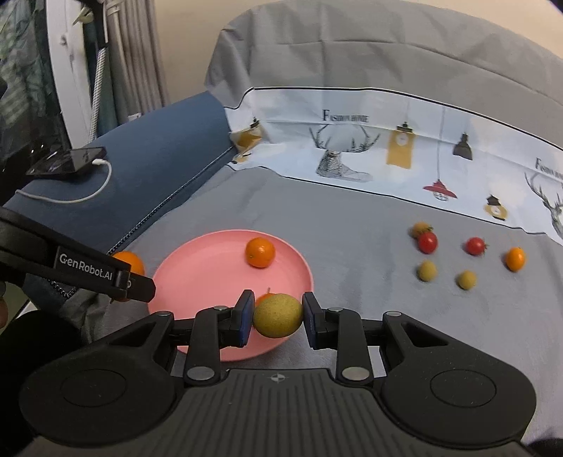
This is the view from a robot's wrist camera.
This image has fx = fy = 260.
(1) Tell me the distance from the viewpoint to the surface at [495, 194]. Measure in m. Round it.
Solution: Its depth is about 0.44 m.
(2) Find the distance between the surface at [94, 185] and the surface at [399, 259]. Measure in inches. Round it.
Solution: Just about 17 in.
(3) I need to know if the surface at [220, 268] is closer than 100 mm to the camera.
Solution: no
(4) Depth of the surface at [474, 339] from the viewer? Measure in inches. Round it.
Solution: That's 9 in.
